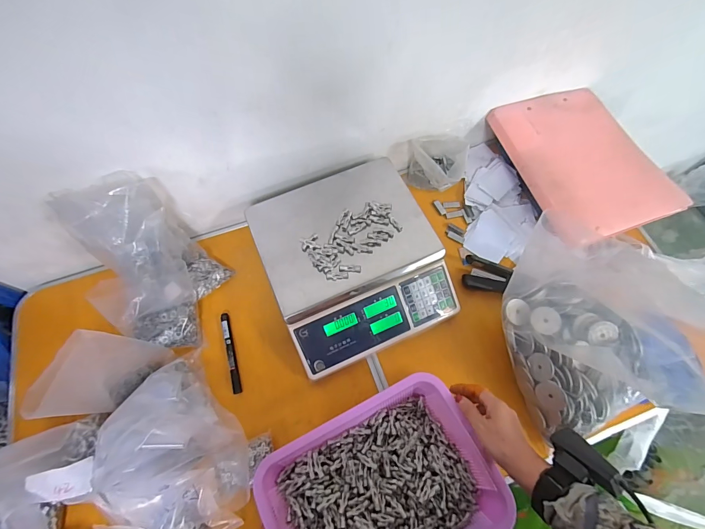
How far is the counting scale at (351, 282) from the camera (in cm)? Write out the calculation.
Edges: (320, 179), (388, 347)
Real size across the view ≈ 32.1 cm
Apparent size = sqrt((388 - 320)^2 + (347 - 179)^2) = 181 px
Focal length ≈ 340 px
Depth = focal length * real size / apparent size = 340 * 32.1 / 181 = 60.3 cm
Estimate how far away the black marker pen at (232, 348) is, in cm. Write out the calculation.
Edges: (223, 312), (238, 394)
Real size across the view ≈ 14.4 cm
Apparent size = sqrt((238 - 223)^2 + (394 - 312)^2) = 83 px
Depth = focal length * real size / apparent size = 340 * 14.4 / 83 = 59.0 cm
